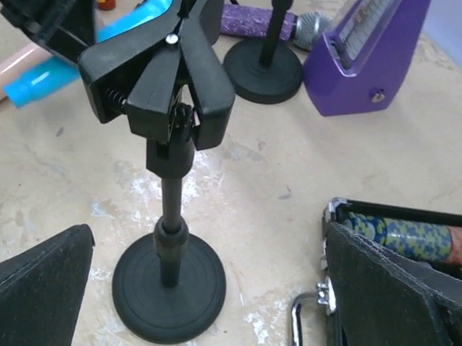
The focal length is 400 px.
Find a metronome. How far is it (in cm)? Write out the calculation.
Location: (358, 62)
Edge pixels: (338, 14), (414, 51)
Size in pixels = sqrt((414 - 338)^2 + (51 - 14)^2) = 85 px
Physical size ≈ 9.9 cm
Distance from the camera = focal length * physical size / size in pixels = 400 * 9.9 / 85 = 46.6 cm
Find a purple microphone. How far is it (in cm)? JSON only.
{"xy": [246, 20], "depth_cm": 54.7}
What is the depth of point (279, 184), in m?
0.46
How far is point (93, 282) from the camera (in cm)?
38.8
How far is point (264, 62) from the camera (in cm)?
52.3
